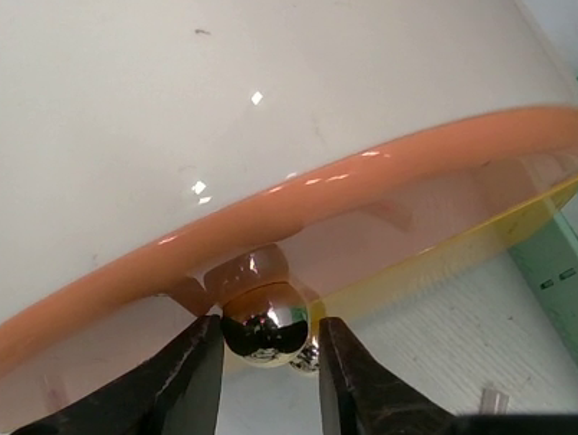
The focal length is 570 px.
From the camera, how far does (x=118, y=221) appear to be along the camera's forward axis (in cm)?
11.6

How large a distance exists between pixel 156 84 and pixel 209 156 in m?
0.020

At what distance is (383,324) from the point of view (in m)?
0.341

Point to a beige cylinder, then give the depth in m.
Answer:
(202, 87), 0.118 m

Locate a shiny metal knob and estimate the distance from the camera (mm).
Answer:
(268,319), 147 mm

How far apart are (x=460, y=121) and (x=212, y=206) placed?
5.5cm

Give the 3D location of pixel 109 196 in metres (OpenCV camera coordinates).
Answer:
(-0.037, -0.004, 0.118)

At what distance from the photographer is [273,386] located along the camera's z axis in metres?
0.343

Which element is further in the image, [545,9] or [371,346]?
[545,9]

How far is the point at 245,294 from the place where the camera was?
149 mm

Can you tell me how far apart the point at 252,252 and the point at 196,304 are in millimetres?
27

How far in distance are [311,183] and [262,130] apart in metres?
0.015

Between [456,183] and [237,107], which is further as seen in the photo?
[456,183]

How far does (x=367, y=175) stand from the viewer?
116 mm

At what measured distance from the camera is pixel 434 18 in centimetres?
12.8

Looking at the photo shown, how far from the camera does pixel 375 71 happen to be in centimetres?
12.0

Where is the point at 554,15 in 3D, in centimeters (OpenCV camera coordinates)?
(17.1, -13.0, 37.3)

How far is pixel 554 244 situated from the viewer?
0.876 ft
